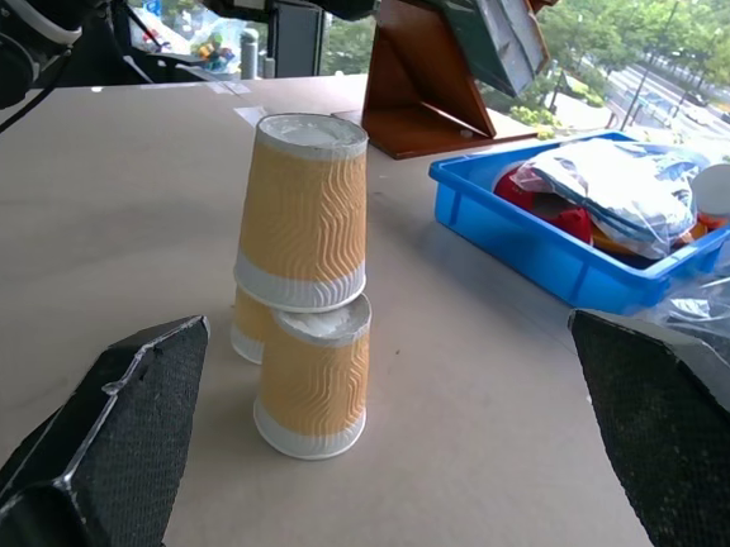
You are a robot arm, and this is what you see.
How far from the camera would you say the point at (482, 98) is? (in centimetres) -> 69.2
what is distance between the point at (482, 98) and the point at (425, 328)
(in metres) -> 0.429
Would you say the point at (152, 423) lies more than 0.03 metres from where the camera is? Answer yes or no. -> yes
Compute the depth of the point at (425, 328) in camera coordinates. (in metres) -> 0.392
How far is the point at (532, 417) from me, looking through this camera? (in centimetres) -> 33.0
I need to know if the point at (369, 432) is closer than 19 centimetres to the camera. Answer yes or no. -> no
